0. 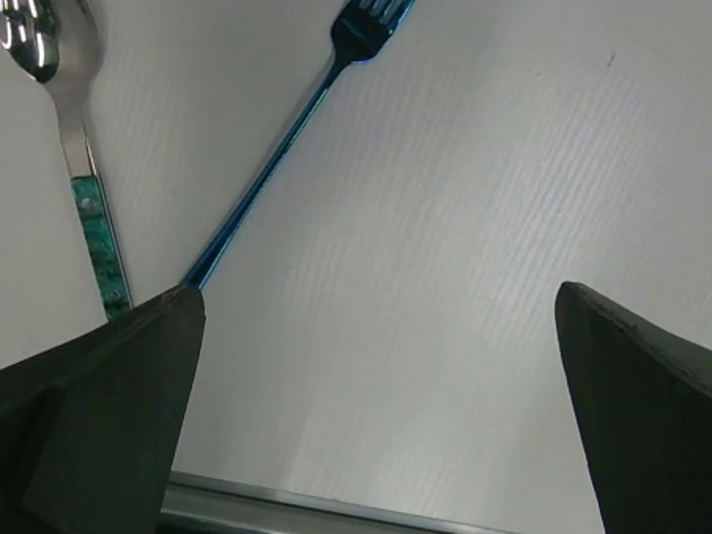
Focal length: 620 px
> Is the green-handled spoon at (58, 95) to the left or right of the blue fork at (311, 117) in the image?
Left
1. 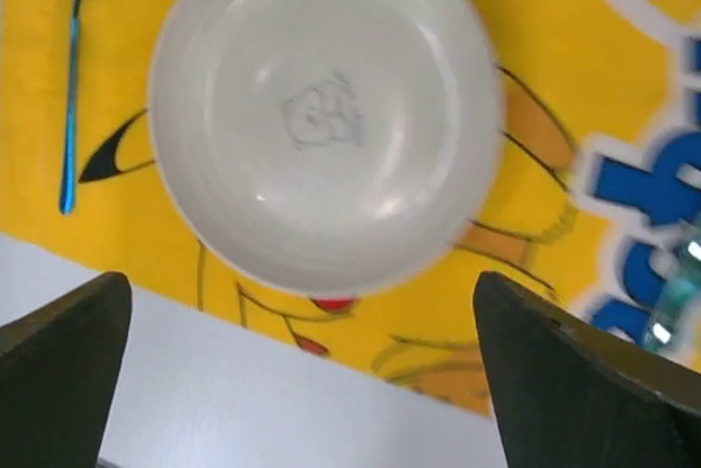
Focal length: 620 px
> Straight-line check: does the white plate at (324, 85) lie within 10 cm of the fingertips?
No
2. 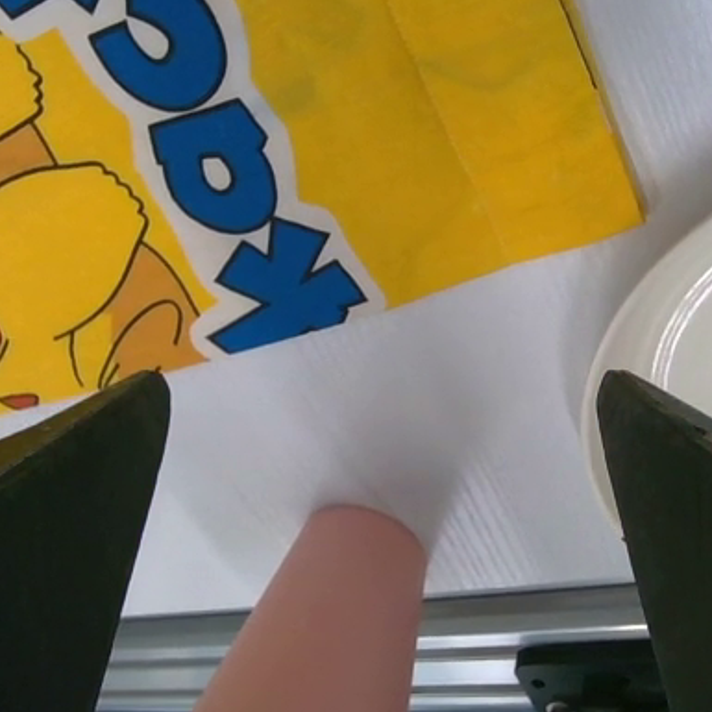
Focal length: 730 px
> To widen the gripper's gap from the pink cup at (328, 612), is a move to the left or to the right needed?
Right
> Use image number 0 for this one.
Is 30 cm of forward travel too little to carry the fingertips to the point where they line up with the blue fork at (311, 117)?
No
